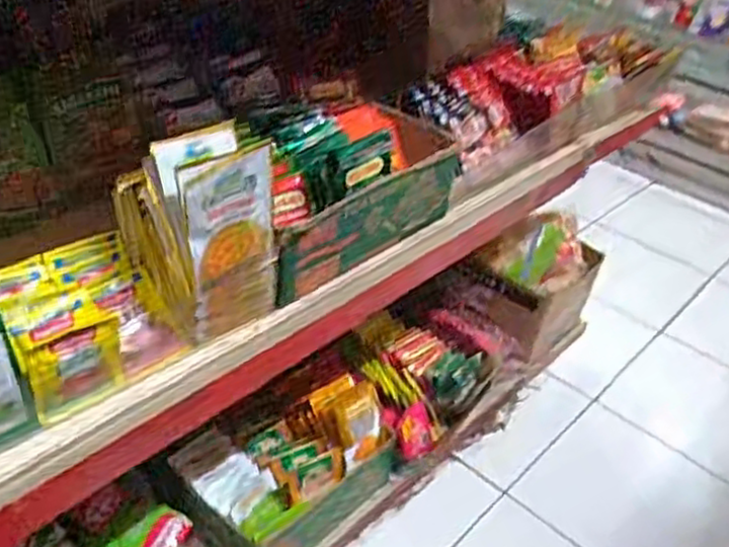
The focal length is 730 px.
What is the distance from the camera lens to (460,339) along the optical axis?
3.928 ft

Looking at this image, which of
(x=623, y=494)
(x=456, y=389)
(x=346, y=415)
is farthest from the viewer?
(x=623, y=494)

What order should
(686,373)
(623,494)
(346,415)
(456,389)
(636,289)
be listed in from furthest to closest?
(636,289)
(686,373)
(623,494)
(456,389)
(346,415)

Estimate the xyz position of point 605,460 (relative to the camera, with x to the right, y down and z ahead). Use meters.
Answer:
(0.438, 0.340, 1.358)

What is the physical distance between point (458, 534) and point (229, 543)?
0.393 meters

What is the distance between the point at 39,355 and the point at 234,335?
16.7 centimetres

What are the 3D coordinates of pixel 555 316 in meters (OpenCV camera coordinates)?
(0.314, 0.071, 1.224)

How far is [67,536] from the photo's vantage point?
0.829 m

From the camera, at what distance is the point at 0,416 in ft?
1.533

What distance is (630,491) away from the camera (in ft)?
4.382

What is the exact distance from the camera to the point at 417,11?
942 millimetres

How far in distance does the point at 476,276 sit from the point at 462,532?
1.324 feet

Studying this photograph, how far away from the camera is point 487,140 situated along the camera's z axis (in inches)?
34.74

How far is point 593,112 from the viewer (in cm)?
102.6

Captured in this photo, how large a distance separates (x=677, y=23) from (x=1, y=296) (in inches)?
74.08

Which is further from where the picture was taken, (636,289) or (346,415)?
(636,289)

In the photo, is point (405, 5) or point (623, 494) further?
point (623, 494)

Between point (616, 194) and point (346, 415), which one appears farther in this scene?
point (616, 194)

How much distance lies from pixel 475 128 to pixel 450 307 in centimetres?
41.2

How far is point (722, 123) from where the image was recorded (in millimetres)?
1935

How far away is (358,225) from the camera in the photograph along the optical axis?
0.666 m

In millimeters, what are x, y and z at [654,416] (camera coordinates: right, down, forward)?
(662, 328, 1715)

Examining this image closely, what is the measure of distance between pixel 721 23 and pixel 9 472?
6.404 ft
